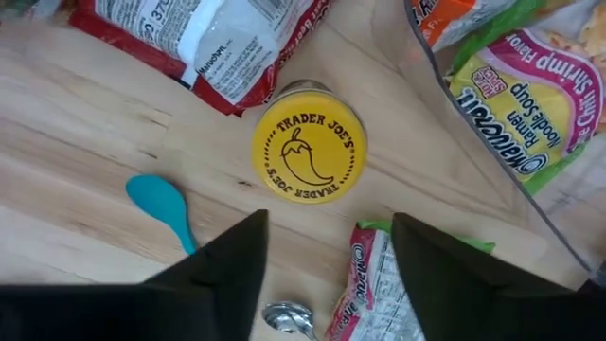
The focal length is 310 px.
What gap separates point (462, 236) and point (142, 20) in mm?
282

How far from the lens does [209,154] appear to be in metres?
0.241

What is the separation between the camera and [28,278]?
278mm

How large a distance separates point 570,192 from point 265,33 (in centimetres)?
27.5

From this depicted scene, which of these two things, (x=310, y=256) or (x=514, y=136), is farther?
(x=310, y=256)

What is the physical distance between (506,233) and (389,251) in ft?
0.381

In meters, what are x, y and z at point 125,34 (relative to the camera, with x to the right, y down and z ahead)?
(-0.098, -0.076, 0.168)

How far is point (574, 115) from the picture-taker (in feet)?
0.607

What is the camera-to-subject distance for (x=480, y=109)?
0.592ft

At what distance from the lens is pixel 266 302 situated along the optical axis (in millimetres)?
289

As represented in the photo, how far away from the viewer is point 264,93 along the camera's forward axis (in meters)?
0.186

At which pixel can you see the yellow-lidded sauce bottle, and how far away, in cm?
(310, 156), 12.6 cm

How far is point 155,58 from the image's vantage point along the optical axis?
17.1cm

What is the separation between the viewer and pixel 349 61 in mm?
219

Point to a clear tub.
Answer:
[445,124]

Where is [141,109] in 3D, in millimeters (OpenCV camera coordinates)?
(-121, -47, 229)

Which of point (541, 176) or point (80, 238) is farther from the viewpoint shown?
point (80, 238)

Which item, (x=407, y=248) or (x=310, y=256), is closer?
(x=407, y=248)

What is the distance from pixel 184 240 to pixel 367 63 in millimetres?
203
